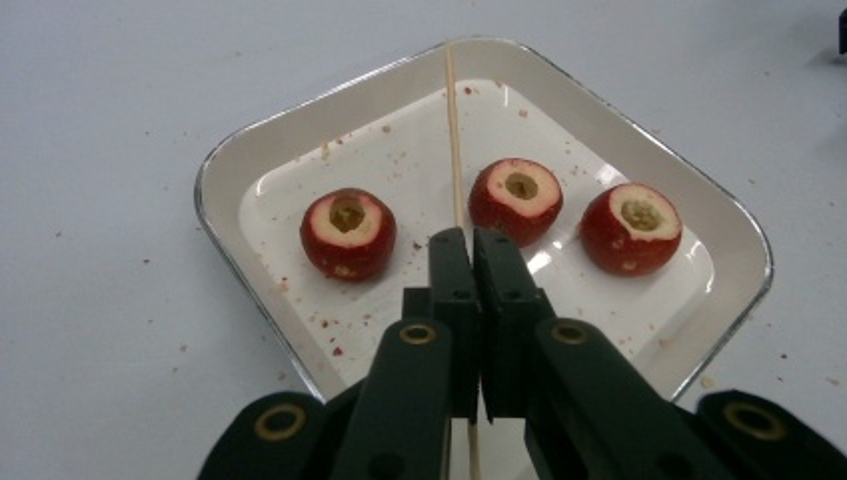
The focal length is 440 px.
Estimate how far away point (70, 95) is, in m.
0.18
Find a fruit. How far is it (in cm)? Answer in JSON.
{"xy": [516, 201], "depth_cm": 13.8}
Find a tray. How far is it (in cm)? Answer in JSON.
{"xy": [362, 137], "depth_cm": 17.5}
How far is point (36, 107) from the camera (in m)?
0.17
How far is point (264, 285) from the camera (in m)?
0.13
